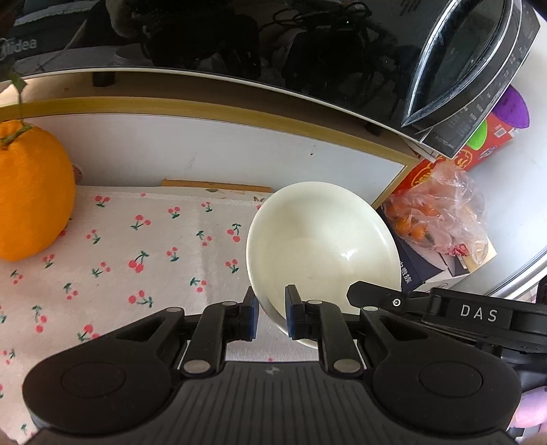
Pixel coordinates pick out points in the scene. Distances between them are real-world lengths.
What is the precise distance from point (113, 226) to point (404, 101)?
9.98 inches

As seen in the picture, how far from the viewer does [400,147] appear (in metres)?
0.28

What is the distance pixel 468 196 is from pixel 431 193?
0.09m

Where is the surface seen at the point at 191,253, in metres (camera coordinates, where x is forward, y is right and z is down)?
(0.190, -0.061, 0.016)

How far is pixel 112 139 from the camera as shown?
17.2 centimetres

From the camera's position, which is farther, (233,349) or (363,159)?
(363,159)

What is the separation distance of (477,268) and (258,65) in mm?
677

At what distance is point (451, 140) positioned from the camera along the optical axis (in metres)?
0.20

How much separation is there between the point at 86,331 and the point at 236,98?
21.3 centimetres

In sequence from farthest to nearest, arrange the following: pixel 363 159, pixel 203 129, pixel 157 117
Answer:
pixel 363 159, pixel 203 129, pixel 157 117

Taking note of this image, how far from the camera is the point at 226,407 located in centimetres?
4.5

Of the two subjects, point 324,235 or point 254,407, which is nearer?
point 254,407

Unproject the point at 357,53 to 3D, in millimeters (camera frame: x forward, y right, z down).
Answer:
(130, 57, -117)

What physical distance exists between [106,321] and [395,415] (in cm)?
16.6

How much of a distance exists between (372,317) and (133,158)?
21.4 centimetres

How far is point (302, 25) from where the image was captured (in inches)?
4.31

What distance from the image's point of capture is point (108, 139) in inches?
6.70

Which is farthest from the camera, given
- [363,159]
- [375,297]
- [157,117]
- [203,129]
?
[363,159]

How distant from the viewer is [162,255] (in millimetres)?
178

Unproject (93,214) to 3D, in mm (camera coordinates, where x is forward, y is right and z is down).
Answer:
(172, -146, -15)

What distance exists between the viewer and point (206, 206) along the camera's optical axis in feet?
0.73

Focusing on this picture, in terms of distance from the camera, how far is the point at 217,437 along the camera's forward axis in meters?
0.04

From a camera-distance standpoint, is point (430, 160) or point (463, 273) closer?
point (430, 160)
